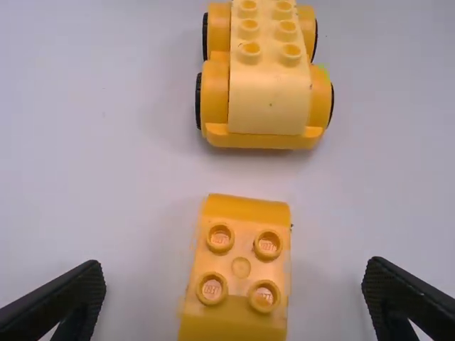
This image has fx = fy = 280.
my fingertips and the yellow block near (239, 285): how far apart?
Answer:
Close to 0.9cm.
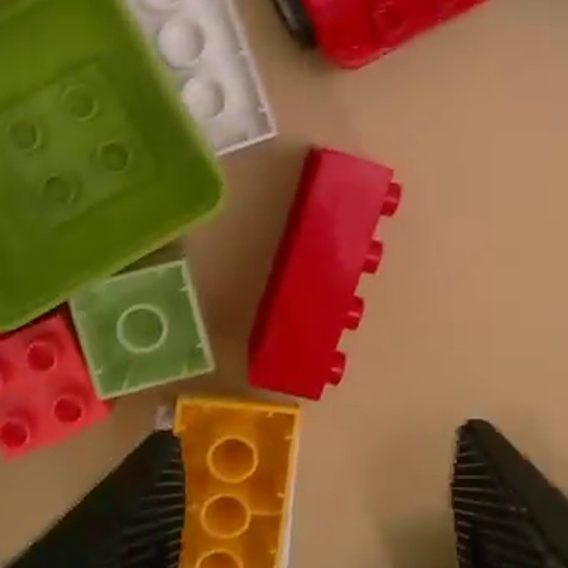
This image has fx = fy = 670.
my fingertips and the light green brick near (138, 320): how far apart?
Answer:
Close to 10.4cm.
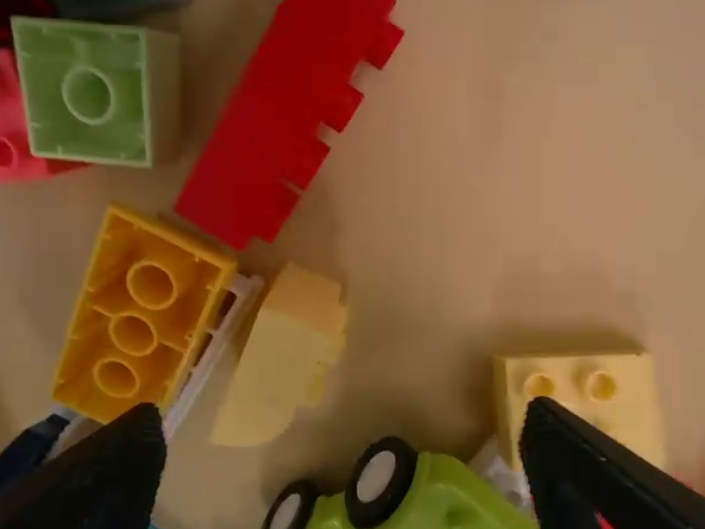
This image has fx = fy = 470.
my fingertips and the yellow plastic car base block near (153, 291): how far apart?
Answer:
Close to 6.2cm.
